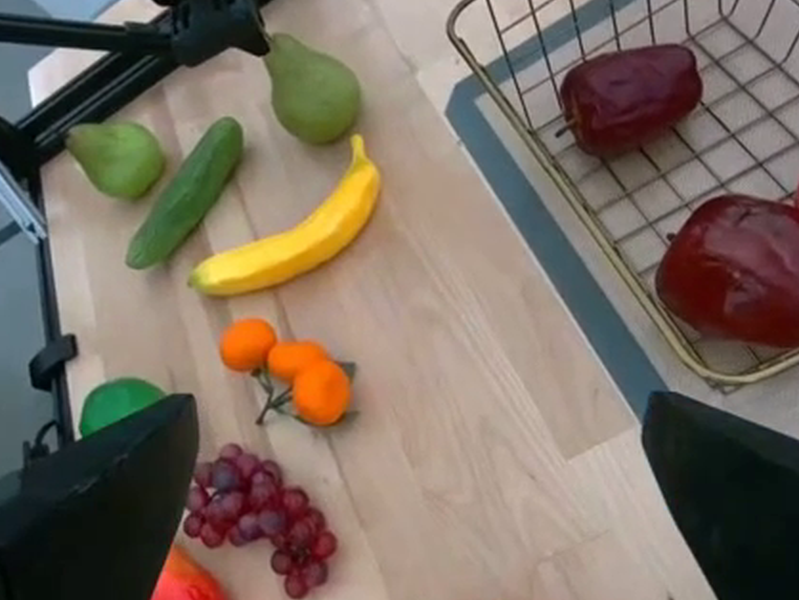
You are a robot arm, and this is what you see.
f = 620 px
Query: How far should you strafe to line up with the dark red apple at [754, 278] in mm? Leave out the unit. Positive means right.
Result: 187
Query: How far should you strafe to line up with the banana in mm? Leave out the unit. Count right as positive.
Result: -71
Query: Along the gripper's forward direction, how far do the fingertips have left to the dark red apple at [754, 278] in mm? Leave out the unit.
Result: 200
